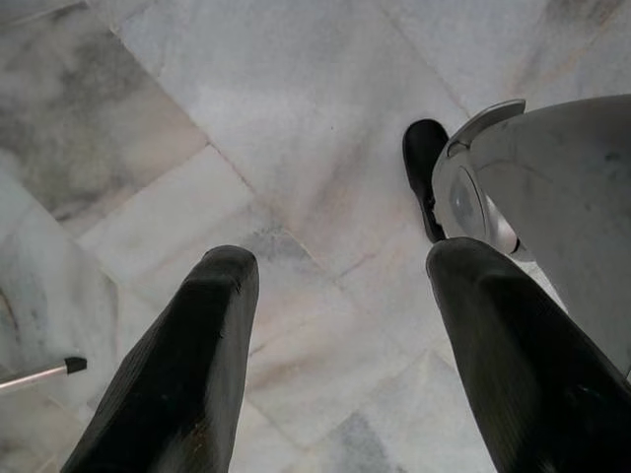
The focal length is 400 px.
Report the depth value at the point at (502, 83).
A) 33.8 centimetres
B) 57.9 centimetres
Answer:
B) 57.9 centimetres
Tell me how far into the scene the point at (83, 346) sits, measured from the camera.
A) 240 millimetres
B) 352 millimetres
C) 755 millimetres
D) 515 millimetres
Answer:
C) 755 millimetres
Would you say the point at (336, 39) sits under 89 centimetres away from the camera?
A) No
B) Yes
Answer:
B) Yes
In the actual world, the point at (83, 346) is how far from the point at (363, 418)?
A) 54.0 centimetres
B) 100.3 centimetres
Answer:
A) 54.0 centimetres
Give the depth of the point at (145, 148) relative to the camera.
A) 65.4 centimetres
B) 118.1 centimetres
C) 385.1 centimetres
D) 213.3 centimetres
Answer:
A) 65.4 centimetres
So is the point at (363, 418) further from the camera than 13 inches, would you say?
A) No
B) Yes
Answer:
B) Yes
